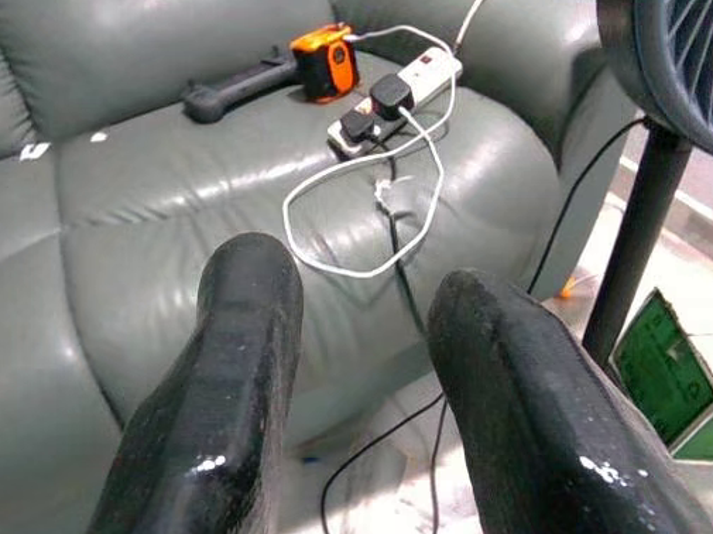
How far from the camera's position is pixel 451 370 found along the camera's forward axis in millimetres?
86

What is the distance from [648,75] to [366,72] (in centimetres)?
56.0

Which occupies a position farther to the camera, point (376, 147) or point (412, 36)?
point (412, 36)

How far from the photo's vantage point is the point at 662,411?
2.780 feet

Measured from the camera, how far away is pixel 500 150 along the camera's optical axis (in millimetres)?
674

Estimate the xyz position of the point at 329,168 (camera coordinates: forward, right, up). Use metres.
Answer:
(0.681, -0.033, 0.116)

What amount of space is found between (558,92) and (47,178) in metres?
0.685

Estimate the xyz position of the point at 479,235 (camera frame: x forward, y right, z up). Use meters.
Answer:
(0.648, 0.137, 0.035)

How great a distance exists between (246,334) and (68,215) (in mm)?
722

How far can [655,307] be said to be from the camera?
0.860 metres

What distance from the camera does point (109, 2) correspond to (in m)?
0.842

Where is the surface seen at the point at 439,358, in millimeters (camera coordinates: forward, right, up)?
(93, 13, -15)

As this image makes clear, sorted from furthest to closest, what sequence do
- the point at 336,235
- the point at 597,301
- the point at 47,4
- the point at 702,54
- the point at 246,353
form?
the point at 47,4, the point at 597,301, the point at 336,235, the point at 702,54, the point at 246,353

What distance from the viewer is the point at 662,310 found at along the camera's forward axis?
0.846 metres

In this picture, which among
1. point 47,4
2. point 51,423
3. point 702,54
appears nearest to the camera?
point 702,54

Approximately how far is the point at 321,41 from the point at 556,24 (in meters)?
0.312

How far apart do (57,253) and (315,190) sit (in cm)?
30.0

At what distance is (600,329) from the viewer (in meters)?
0.725

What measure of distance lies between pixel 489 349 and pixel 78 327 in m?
0.553

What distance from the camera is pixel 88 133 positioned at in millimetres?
870

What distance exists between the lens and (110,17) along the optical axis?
84.2 cm

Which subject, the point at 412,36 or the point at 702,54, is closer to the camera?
the point at 702,54
